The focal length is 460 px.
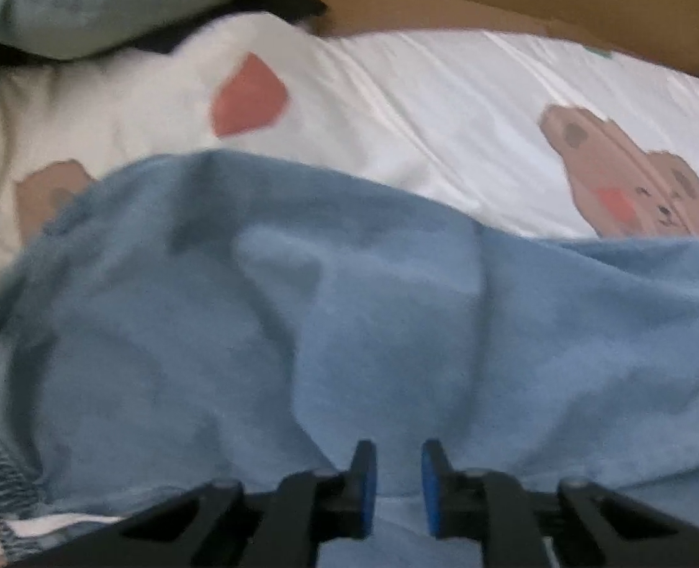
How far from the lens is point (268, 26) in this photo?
339 mm

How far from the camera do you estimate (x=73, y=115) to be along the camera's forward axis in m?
0.30

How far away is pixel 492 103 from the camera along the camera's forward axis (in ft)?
1.29

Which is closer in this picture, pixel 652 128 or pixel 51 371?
pixel 51 371

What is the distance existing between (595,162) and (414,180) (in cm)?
18.4

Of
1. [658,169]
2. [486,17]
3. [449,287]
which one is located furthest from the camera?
[486,17]

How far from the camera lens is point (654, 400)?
0.29 m

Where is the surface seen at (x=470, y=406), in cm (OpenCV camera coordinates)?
(7.7, 7.8, 28.0)

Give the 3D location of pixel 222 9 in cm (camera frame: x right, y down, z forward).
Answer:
(-11.6, -24.5, 34.6)

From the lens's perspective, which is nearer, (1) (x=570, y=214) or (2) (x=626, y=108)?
(1) (x=570, y=214)

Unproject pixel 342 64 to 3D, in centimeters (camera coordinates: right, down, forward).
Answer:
(-1.0, -20.2, 38.9)

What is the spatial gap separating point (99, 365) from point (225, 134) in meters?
0.18

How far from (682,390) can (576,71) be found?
35.1cm

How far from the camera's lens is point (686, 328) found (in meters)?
0.30

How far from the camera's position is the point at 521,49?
1.400 ft

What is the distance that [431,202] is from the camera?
333 mm

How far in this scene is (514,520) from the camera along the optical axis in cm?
7.3

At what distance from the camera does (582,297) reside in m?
0.32

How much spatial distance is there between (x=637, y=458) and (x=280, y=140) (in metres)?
0.35

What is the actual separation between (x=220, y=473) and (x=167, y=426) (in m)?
0.04

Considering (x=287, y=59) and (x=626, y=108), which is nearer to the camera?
(x=287, y=59)

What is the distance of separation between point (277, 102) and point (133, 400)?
0.774 ft

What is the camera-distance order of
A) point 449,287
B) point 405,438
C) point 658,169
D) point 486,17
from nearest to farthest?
point 405,438 → point 449,287 → point 658,169 → point 486,17
